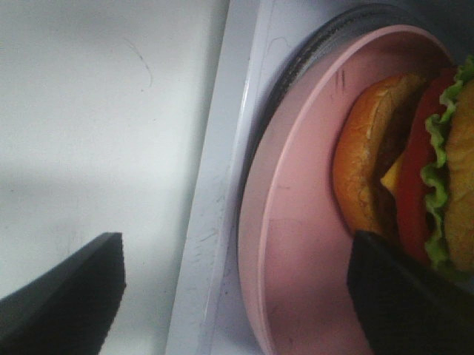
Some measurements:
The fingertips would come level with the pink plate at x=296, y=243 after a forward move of 6.7 centimetres.
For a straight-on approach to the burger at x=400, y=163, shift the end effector 7.5 centimetres right and 1.2 centimetres up.
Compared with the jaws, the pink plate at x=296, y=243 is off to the right.
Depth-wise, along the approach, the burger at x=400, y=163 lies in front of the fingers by 5.5 centimetres.
